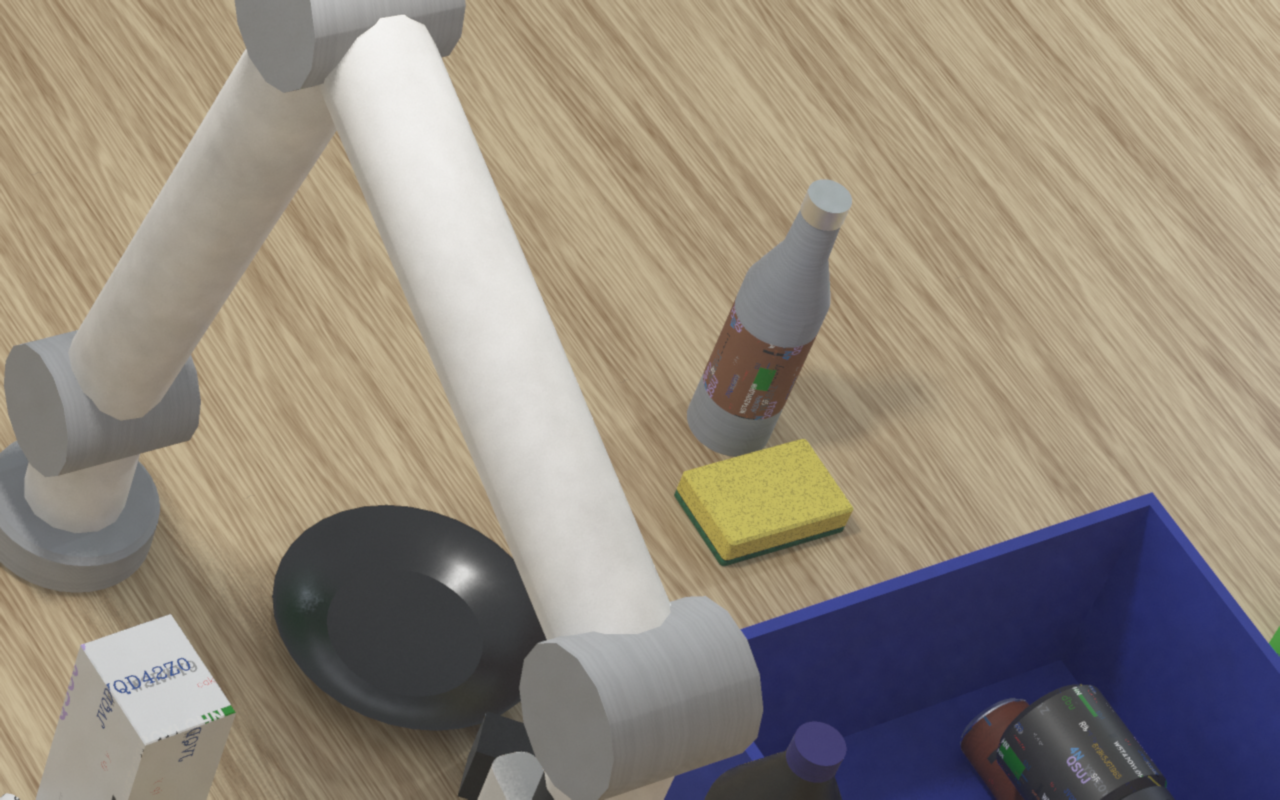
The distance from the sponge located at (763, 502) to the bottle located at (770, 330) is 0.12 metres.
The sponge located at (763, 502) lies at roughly 2.78 metres from the camera.
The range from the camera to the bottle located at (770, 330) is 2.75 metres.
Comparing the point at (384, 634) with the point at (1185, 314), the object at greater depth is the point at (1185, 314).
